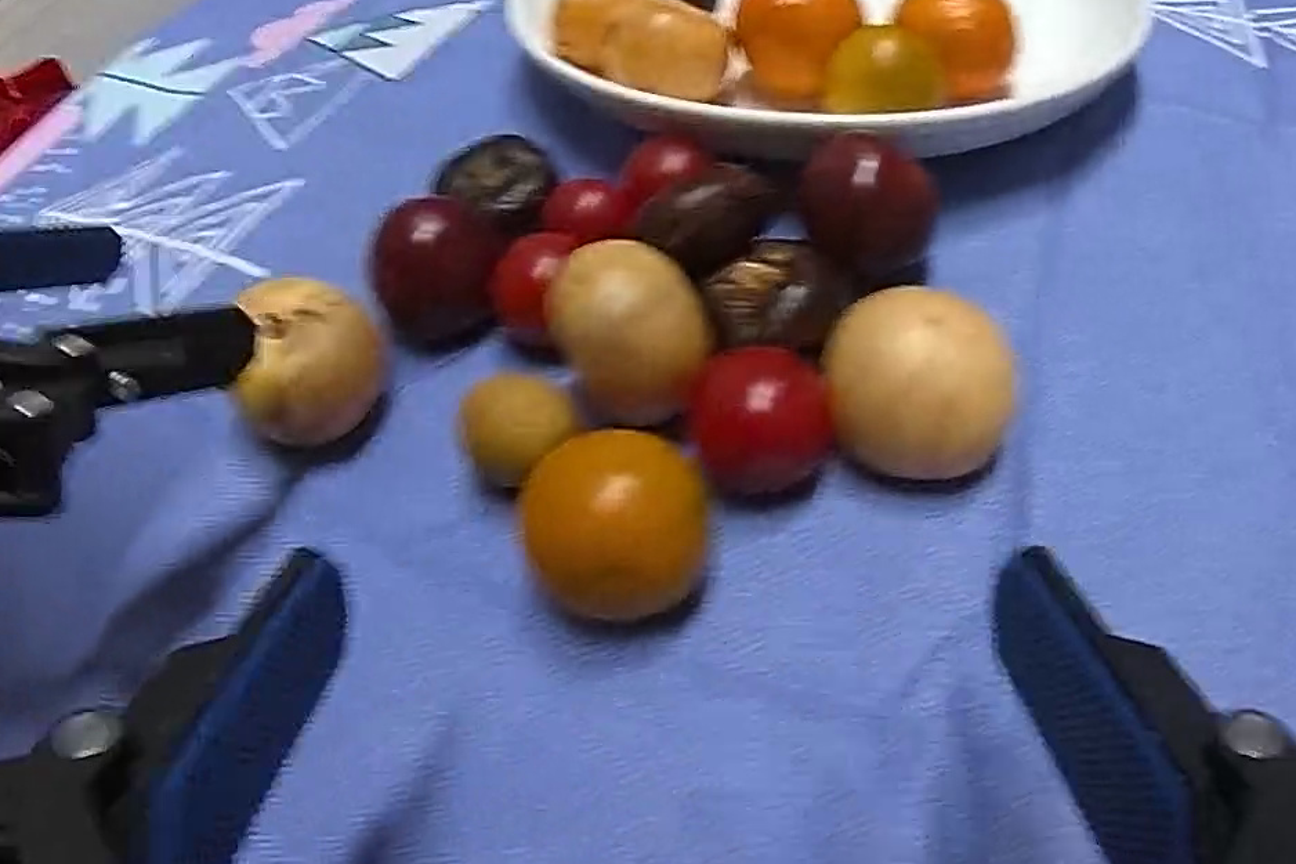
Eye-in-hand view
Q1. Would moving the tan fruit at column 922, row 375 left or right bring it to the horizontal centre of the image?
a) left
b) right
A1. a) left

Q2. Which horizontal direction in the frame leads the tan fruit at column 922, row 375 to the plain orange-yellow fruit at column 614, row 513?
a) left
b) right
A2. a) left

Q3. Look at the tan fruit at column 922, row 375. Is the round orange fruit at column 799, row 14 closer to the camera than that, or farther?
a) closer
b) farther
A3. b) farther

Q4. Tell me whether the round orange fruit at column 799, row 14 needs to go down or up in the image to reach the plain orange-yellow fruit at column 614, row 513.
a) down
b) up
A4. a) down

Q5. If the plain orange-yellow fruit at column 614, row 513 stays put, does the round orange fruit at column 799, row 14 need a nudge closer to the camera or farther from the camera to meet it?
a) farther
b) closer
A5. b) closer

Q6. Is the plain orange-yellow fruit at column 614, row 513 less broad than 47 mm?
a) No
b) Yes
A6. b) Yes

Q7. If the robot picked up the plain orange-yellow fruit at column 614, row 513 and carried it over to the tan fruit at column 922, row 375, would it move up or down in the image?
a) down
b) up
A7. b) up

